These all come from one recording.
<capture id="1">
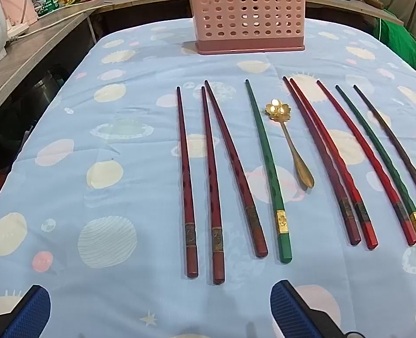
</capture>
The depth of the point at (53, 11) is 26.4 inches.
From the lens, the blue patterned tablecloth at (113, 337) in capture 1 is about 5.4 inches away.
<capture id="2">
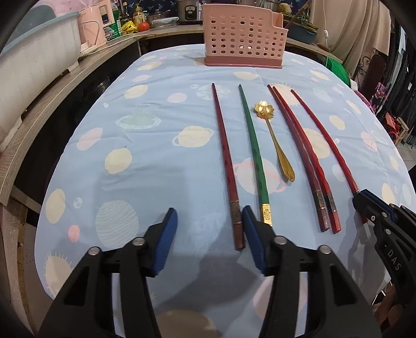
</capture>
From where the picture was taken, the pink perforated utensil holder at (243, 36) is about 9.2 inches away.
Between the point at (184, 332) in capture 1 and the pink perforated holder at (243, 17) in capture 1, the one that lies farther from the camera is the pink perforated holder at (243, 17) in capture 1.
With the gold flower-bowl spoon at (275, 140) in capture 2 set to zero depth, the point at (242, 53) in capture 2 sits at 4.1 inches.
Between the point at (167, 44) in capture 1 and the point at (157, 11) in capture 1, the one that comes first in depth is the point at (167, 44) in capture 1.
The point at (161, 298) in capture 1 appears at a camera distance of 6.2 inches.
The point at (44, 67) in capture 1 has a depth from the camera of 23.6 inches.
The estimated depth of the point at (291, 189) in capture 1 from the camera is 8.5 inches.
